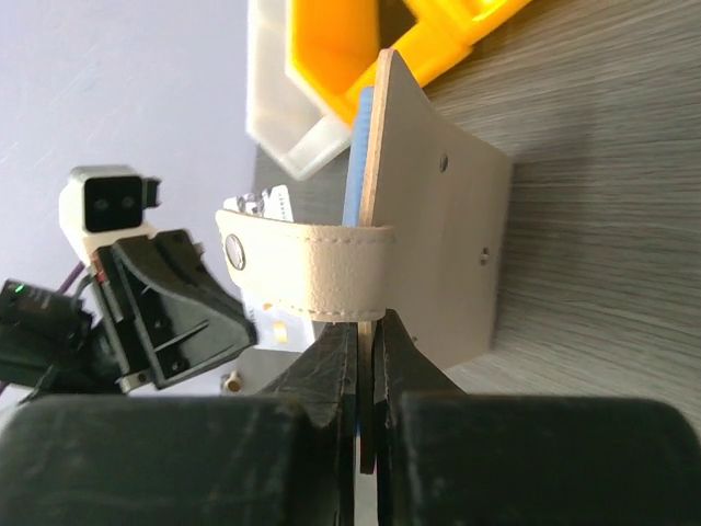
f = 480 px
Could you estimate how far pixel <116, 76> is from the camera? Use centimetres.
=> 67.7
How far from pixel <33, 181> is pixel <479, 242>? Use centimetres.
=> 66.6
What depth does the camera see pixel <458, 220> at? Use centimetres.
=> 18.5
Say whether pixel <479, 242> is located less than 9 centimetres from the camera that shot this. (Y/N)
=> N
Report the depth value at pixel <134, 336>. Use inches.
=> 12.5
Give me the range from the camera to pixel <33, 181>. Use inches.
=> 25.9
